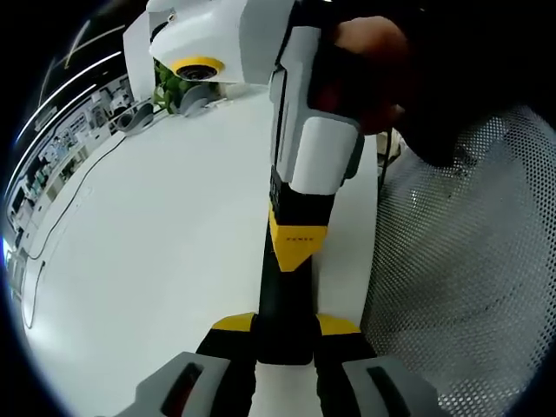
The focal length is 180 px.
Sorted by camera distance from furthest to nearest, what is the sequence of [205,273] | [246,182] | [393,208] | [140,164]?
[140,164] > [246,182] > [393,208] > [205,273]

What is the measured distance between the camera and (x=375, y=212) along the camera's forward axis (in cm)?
18.1

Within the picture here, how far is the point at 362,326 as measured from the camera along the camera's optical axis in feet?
0.397

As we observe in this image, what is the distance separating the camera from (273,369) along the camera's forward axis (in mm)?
97

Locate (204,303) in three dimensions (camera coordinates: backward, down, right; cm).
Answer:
(-12.7, 6.5, -6.6)

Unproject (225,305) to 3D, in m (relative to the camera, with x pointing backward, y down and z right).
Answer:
(-0.127, 0.064, -0.048)

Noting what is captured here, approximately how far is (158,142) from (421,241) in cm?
50.2

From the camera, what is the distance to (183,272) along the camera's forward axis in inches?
5.65

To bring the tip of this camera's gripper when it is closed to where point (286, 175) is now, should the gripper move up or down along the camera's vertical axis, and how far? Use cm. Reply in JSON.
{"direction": "up", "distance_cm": 6.6}

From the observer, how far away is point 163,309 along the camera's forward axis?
0.120m

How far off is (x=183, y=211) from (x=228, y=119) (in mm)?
276

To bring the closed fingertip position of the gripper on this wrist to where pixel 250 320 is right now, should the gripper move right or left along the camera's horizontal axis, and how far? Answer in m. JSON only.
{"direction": "left", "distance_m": 0.018}

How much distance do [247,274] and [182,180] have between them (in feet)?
0.567

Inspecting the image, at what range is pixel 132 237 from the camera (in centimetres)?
16.5

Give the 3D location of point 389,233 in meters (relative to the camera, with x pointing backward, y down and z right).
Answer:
(-0.162, 0.010, 0.102)

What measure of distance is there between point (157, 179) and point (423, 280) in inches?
13.61

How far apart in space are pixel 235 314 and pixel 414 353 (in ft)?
0.439

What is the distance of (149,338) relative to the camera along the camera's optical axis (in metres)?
0.102

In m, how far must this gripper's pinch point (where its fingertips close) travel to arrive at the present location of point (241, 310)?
0.036

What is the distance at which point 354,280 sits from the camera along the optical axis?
13.8cm

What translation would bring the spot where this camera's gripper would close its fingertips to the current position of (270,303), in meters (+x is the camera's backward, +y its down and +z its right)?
(0.004, 0.006, -0.009)

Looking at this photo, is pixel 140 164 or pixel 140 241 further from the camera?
pixel 140 164

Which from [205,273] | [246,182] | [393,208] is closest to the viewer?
[205,273]

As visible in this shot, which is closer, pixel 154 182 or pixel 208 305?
pixel 208 305

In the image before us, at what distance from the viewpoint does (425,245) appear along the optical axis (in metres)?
0.116

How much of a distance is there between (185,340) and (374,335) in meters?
0.150
